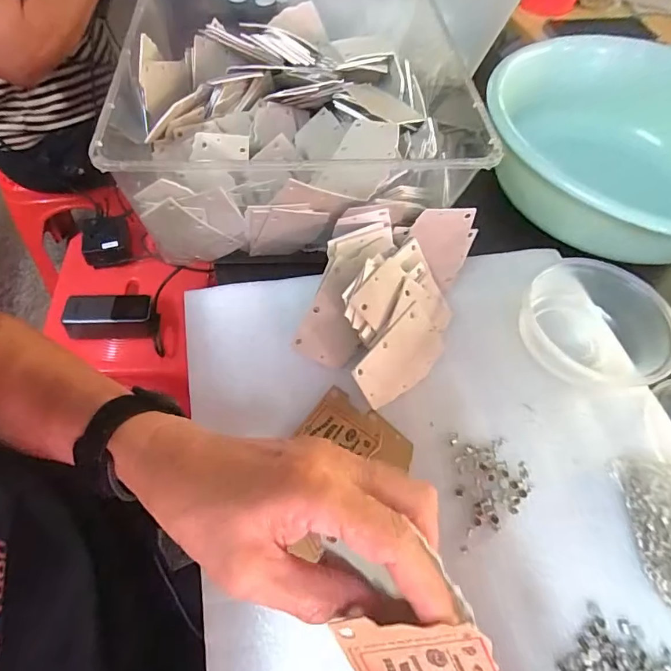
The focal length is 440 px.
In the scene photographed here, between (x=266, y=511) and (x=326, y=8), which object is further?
(x=326, y=8)

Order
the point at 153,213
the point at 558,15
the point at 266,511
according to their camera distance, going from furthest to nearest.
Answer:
the point at 558,15, the point at 153,213, the point at 266,511

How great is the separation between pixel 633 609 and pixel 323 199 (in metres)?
0.345

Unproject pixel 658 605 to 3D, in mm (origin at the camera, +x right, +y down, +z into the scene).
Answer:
(200, 168, 332)

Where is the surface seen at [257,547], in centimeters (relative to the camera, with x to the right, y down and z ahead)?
(-3.4, 8.7, 19.0)

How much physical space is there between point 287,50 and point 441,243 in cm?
25.3

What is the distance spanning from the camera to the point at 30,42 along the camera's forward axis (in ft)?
1.670

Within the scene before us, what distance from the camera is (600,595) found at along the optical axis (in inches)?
13.01

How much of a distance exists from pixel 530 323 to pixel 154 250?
0.618 m

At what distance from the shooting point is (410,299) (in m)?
0.367

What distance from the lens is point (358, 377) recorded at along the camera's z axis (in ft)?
1.122

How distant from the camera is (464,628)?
7.29 inches

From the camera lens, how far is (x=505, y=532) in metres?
0.337

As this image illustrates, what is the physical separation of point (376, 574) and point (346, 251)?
0.763 feet

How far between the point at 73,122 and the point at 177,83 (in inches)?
15.84

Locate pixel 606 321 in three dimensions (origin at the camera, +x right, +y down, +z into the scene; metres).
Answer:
(0.225, -0.017, 0.414)

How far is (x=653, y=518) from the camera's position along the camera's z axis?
35.0 centimetres

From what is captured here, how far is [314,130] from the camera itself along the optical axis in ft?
1.459

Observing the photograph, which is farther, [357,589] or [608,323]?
[608,323]

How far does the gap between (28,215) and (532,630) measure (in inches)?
43.55

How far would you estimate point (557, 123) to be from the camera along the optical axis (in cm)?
55.3

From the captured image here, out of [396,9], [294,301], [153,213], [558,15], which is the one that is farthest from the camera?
[558,15]

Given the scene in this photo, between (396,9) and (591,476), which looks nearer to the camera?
(591,476)
